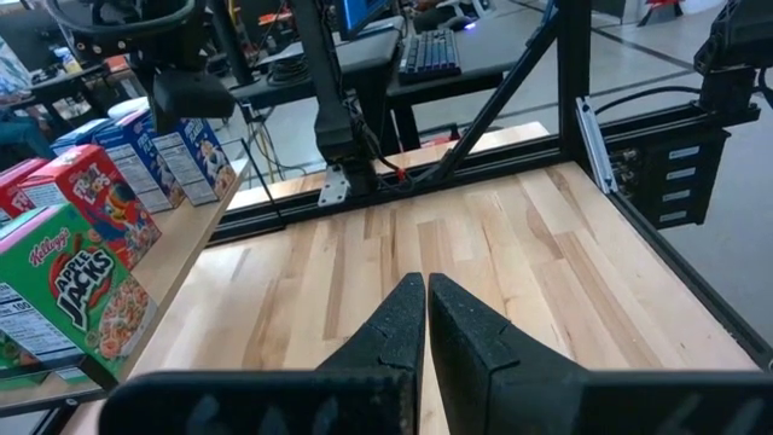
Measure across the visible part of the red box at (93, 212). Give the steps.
Actual size ≈ 12.9 cm
Endpoints: (56, 159), (132, 267)
Size in the image = √((132 - 56)² + (267 - 159)²) = 132 px
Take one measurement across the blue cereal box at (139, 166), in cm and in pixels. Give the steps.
Actual size ≈ 12.3 cm
Endpoints: (117, 121), (161, 210)
Size in the image = √((161 - 117)² + (210 - 121)²) = 99 px
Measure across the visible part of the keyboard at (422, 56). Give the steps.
Actual size ≈ 15.5 cm
Endpoints: (400, 60), (456, 51)
Size in the image = √((456 - 400)² + (60 - 51)²) = 57 px
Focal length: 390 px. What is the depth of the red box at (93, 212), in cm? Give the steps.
Depth = focal length × actual size / size in the image = 390 × 12.9 / 132 = 38.1 cm
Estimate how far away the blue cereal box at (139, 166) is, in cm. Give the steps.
Depth = focal length × actual size / size in the image = 390 × 12.3 / 99 = 48.5 cm
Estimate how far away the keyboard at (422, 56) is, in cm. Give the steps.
Depth = focal length × actual size / size in the image = 390 × 15.5 / 57 = 106.1 cm
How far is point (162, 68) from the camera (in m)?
0.366
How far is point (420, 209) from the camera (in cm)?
64.9
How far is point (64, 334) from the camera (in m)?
0.268
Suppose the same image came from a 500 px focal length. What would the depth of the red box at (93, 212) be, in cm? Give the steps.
Depth = focal length × actual size / size in the image = 500 × 12.9 / 132 = 48.9 cm
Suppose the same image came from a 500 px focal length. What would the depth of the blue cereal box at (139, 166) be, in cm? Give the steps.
Depth = focal length × actual size / size in the image = 500 × 12.3 / 99 = 62.1 cm
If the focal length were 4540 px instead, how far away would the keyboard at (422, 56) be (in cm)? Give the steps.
Depth = focal length × actual size / size in the image = 4540 × 15.5 / 57 = 1234.6 cm
